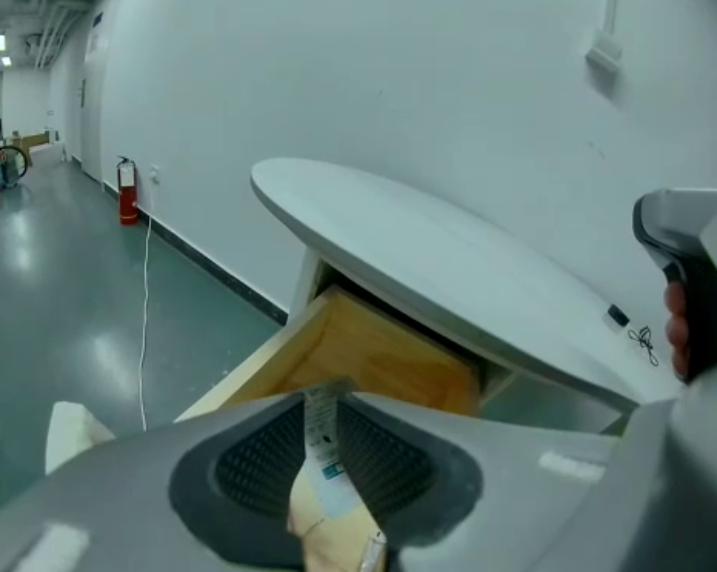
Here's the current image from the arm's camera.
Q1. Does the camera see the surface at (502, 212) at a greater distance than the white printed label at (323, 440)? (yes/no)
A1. yes

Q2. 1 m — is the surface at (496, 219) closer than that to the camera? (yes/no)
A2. yes

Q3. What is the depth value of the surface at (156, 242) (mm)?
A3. 1050 mm

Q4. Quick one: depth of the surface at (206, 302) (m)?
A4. 0.913 m

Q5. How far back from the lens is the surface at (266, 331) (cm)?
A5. 93.6 cm

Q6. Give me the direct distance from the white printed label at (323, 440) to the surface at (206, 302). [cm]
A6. 93.8 cm

